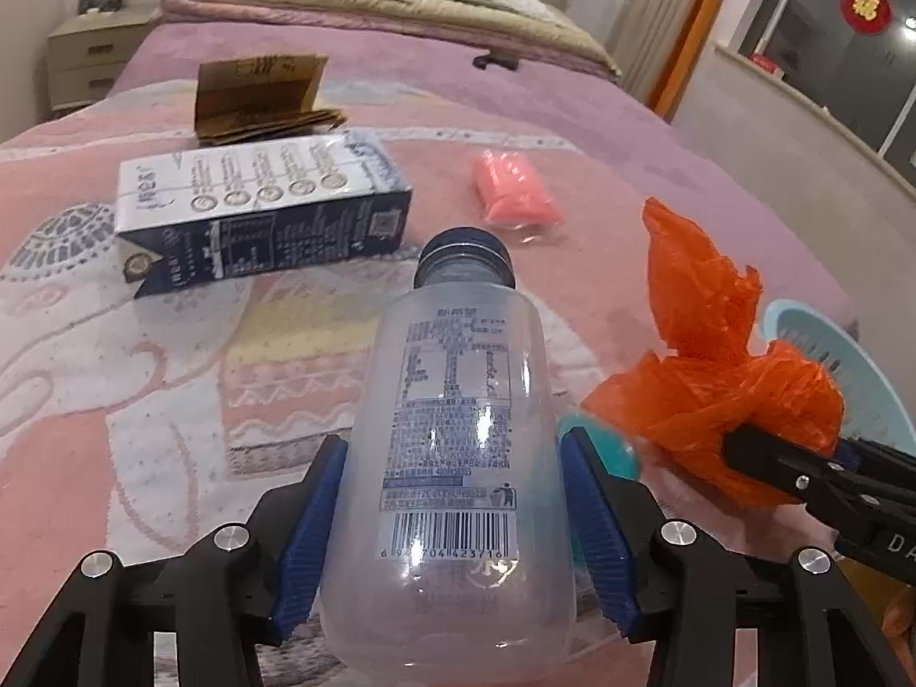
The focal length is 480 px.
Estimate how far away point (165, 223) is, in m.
0.15
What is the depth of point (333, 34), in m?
1.15
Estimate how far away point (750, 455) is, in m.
0.15
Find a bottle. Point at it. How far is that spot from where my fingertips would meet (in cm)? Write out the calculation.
Where the fingertips would meet: pixel (457, 450), depth ~ 13.1 cm
Bottle: pixel (459, 471), depth ~ 9.6 cm
Ahead = object depth - fingertip depth = 9.6 - 13.1 = -3.5 cm
Right of the fingertips ~ 0.0 cm
Down from the fingertips ~ -0.5 cm
Total distance = sqrt(ahead**2 + right**2 + down**2) = sqrt((-3.5)**2 + 0.0**2 + (-0.5)**2) = 3.5 cm
